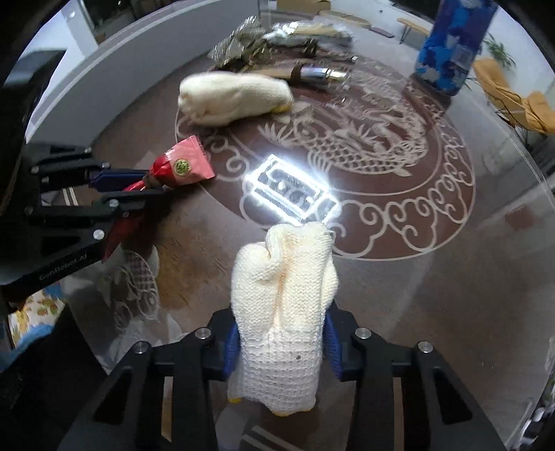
- What's the distance from my viewpoint to the point at (x=304, y=141)?
- 17.7 cm
- What's the distance from my viewpoint to the point at (x=185, y=272)?
- 14.4 cm
- What's the distance from my viewpoint to the point at (x=151, y=84)?
- 22.2 cm
- What's the distance from my viewpoint to the point at (x=445, y=116)?
- 20.1 cm
- What's the distance from my viewpoint to the point at (x=100, y=263)?
- 14.4 cm
- What's the distance from my viewpoint to the point at (x=455, y=252)?
- 14.6 cm
- Now find how far the point at (x=185, y=272) is from the point at (x=154, y=130).
- 17.1 cm
